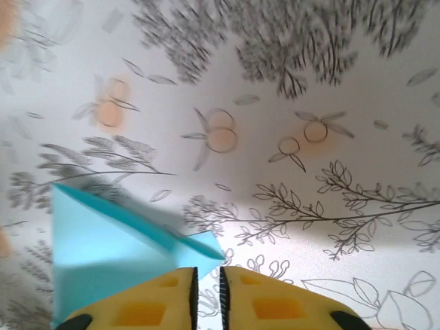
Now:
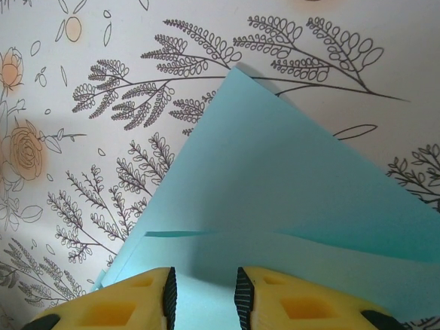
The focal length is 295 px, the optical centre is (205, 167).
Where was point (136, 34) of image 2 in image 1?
[29, 154]
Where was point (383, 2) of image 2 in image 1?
[144, 125]
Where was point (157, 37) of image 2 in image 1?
[41, 155]
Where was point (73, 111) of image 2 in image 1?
[12, 207]
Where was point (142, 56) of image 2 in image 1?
[38, 168]
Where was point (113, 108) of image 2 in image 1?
[35, 202]
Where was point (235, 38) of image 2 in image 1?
[83, 151]
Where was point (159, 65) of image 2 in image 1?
[50, 172]
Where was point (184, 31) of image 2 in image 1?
[55, 150]
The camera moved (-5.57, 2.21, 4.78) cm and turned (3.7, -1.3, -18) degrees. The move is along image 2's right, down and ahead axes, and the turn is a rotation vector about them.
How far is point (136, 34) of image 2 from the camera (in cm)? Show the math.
Match in image 1: (29, 154)
Lens distortion: small
Without the rotation = (29, 154) rotated by (-3.7, 1.3, 18) degrees = (48, 121)
Disparity in x = 48 − 136 = -88 px
Pixels from centre = 48 − 205 = -157 px
Depth = (focal length × move right − pixels from centre × move ahead) / disparity = (295 × (-5.57) − (-157) × 4.78) / (-88) = (-1643.15 − (-750.46)) / (-88) = -892.69 / (-88) = 10.1 cm
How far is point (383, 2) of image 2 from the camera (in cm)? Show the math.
Match in image 1: (144, 125)
Lens distortion: small
Without the rotation = (144, 125) rotated by (-3.7, 1.3, 18) degrees = (164, 129)
Disparity in x = 164 − 383 = -219 px
Pixels from centre = 164 − 205 = -41 px
Depth = (focal length × move right − pixels from centre × move ahead) / disparity = (295 × (-5.57) − (-41) × 4.78) / (-219) = (-1643.15 − (-195.98)) / (-219) = -1447.17 / (-219) = 6.6 cm
